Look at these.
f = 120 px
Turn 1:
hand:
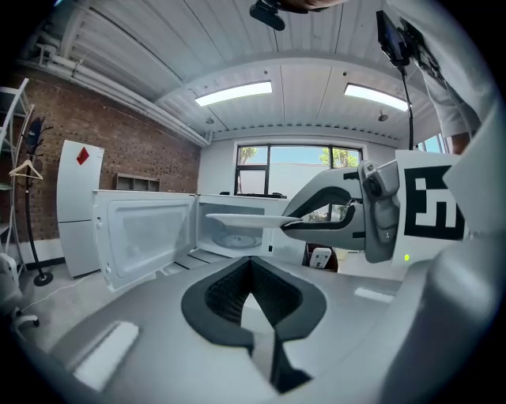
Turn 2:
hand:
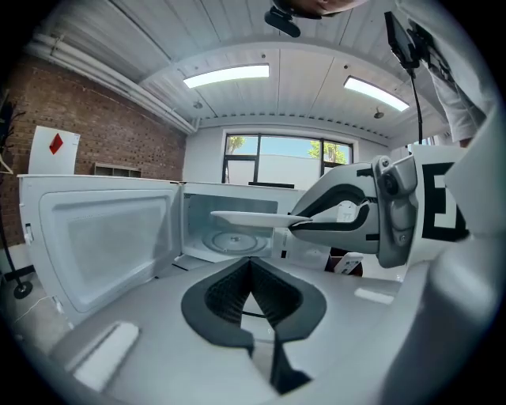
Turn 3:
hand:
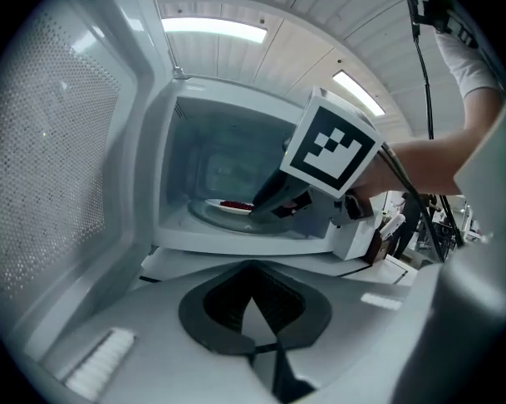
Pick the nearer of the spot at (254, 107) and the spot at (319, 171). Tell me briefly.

I'd say the spot at (319, 171).

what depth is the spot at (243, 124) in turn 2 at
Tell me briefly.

About 2.63 meters from the camera.

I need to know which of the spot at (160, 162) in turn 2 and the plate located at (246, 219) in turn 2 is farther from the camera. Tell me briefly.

It would be the spot at (160, 162) in turn 2.

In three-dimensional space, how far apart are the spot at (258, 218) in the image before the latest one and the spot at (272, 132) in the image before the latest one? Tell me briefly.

I get 3.15 meters.

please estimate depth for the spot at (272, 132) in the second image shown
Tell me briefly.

Approximately 2.72 meters.

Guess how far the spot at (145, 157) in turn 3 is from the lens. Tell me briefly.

0.10 meters or so.

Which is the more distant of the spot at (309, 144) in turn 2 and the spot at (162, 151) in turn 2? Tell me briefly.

The more distant is the spot at (309, 144) in turn 2.

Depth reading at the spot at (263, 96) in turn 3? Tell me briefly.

Its depth is about 0.14 meters.

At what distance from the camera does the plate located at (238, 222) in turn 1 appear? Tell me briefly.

Estimated at 0.12 meters.

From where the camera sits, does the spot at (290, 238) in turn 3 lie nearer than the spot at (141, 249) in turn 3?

No

